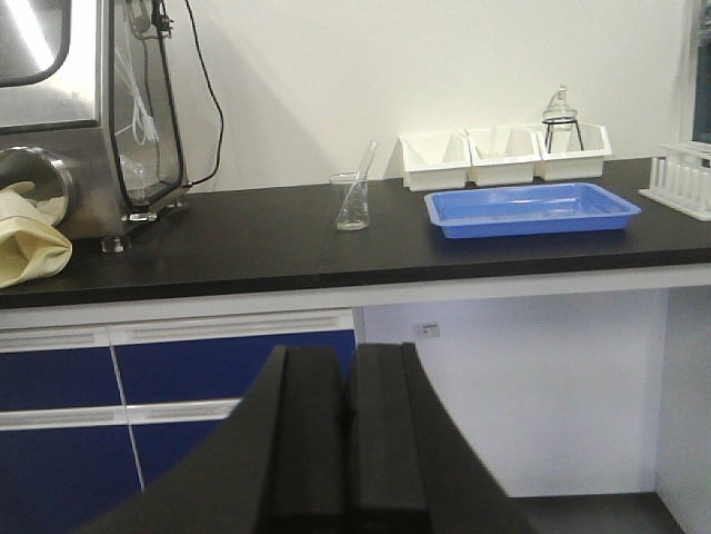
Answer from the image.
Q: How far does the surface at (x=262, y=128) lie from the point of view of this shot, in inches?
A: 58.4 inches.
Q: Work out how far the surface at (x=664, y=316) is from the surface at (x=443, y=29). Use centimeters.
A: 84.7 centimeters.
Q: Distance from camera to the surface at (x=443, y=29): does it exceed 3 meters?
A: Nope.
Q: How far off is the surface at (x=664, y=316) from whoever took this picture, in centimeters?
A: 119.7 centimeters.
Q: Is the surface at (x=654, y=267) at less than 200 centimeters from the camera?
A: Yep.
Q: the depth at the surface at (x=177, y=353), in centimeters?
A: 87.7 centimeters.
